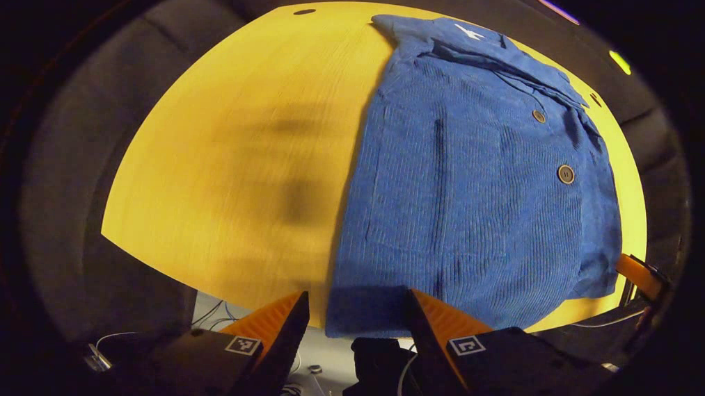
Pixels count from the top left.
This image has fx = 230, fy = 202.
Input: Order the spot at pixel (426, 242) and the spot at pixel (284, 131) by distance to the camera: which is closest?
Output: The spot at pixel (426, 242).
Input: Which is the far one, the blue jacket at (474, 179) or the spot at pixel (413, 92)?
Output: The spot at pixel (413, 92).
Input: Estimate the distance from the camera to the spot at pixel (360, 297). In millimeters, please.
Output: Approx. 148 millimetres.
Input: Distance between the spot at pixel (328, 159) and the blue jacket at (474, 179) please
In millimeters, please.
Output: Approx. 128 millimetres.
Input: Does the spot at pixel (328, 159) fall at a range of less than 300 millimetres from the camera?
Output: Yes.
